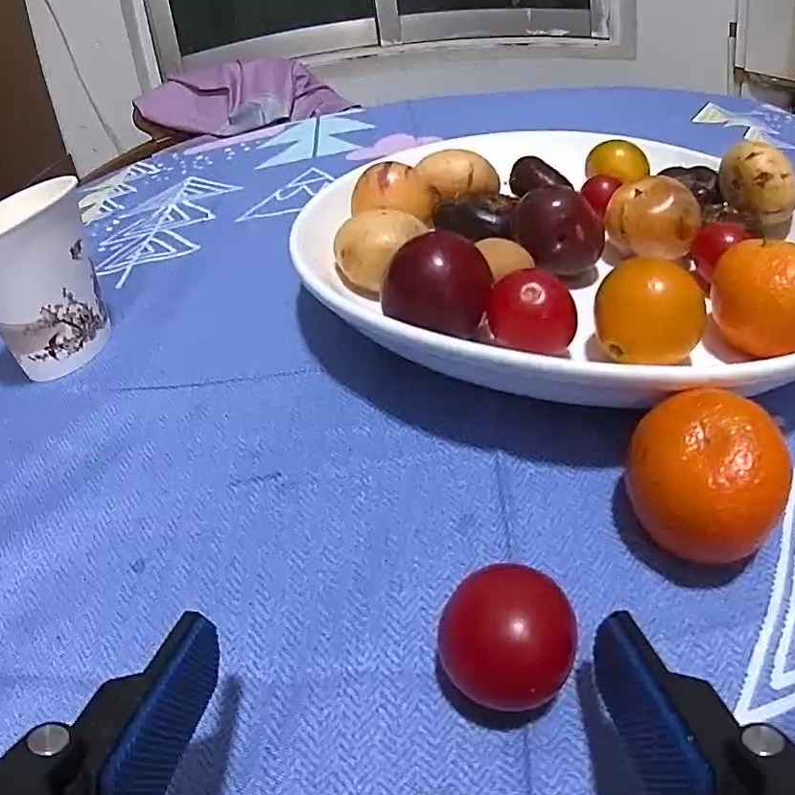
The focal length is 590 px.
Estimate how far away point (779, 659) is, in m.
0.122
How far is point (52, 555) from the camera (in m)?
0.169
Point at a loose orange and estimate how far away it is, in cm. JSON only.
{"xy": [709, 475], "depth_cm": 12.6}
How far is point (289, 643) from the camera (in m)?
0.144
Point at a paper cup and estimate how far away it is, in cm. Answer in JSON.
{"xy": [29, 280], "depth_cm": 20.9}
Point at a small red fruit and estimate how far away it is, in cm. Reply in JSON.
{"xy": [506, 636], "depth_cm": 11.1}
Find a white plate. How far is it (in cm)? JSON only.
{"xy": [566, 386], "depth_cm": 15.6}
